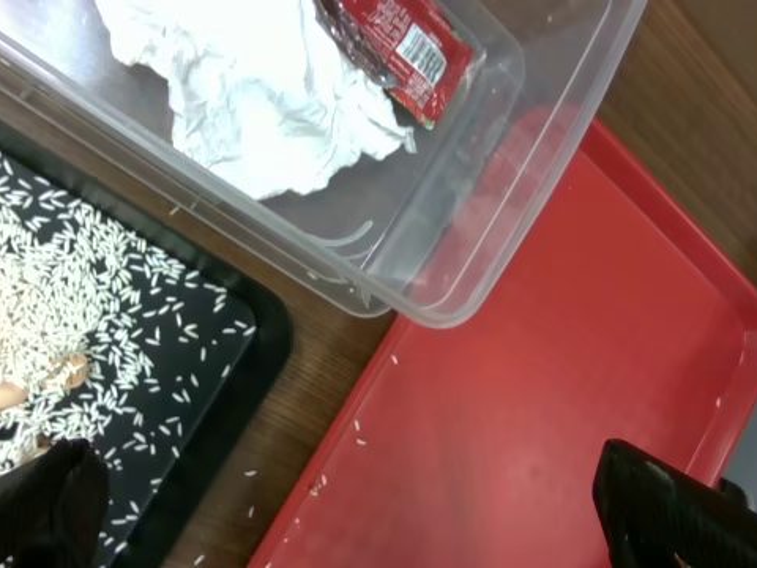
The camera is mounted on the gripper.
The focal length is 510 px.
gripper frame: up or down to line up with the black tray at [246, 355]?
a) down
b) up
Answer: a
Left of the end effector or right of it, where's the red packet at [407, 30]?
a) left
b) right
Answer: b
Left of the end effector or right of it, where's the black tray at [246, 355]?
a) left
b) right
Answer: a
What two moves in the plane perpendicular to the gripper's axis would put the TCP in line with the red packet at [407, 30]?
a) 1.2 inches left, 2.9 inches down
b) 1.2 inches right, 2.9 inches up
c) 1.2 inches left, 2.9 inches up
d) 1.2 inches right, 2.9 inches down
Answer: b
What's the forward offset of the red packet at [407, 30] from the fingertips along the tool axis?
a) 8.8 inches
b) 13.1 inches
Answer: a
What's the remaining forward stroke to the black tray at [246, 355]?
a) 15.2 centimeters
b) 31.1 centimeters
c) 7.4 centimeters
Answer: a
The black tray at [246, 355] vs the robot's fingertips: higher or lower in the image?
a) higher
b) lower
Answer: a
